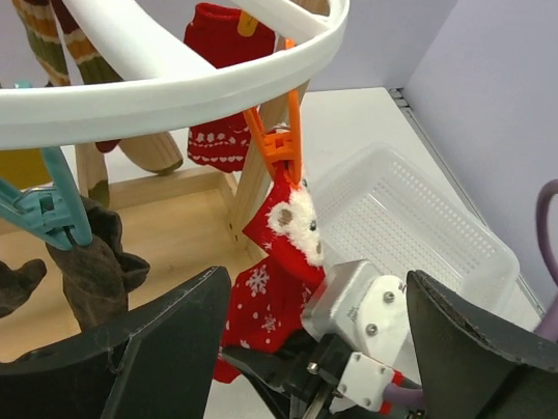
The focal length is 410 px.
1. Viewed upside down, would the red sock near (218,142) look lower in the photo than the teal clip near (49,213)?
Yes
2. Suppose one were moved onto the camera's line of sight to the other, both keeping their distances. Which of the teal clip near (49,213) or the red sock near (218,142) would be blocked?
The red sock
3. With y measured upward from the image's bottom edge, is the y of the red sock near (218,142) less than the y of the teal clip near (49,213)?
No
